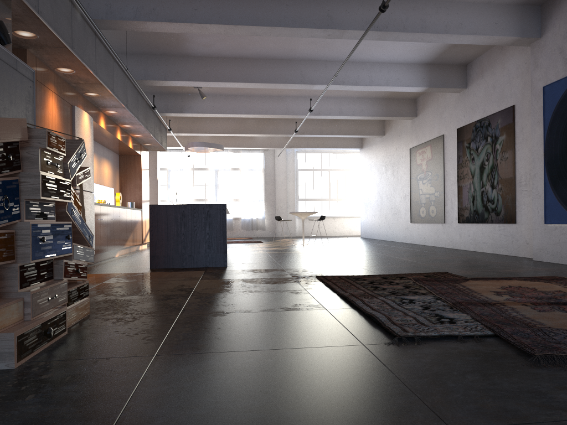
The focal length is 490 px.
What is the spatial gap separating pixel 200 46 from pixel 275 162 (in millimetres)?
12114

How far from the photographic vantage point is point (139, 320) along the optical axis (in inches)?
136

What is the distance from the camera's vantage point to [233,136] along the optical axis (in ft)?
60.2

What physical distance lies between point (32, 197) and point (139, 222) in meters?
9.85

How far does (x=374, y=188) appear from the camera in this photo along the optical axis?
57.6 feet

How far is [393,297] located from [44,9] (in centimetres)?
442

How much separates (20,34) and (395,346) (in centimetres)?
511

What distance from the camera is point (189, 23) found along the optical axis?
6.85m

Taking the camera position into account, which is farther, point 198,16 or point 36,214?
point 198,16

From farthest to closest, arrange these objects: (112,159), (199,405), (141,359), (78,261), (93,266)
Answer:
(112,159) > (93,266) > (78,261) > (141,359) > (199,405)

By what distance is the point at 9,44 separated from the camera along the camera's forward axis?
13.5 feet

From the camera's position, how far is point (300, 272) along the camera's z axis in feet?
21.3

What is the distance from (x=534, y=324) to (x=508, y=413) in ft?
4.84

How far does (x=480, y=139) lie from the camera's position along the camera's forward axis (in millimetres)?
9947

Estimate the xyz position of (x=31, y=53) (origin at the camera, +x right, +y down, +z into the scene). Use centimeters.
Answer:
(-322, -201, 579)

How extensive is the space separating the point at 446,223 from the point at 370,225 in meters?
6.55

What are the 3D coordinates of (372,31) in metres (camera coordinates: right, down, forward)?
(1.00, -2.83, 7.25)

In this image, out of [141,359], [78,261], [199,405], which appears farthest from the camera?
[78,261]

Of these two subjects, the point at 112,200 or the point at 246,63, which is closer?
the point at 246,63

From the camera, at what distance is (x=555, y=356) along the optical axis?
2.31 meters

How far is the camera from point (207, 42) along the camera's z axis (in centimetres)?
894

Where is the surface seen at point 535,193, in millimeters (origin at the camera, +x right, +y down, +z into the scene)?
(3675, -465, 7789)
